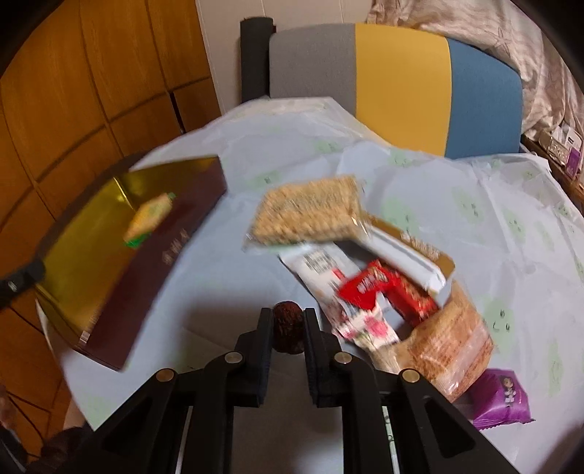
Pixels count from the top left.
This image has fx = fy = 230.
How far is the dried date seen at (288, 330) from me, looking through this camera, in inches?

Roughly 4.4 in.

How far back from the lens is point (378, 197), in inches?

Somewhere near 9.5 in.

At what distance from the camera does point (407, 341) appear, in inches?

Its depth is about 4.5 in.

What's the camera depth reading for point (111, 369), in inches?

The depth is 5.5 in.

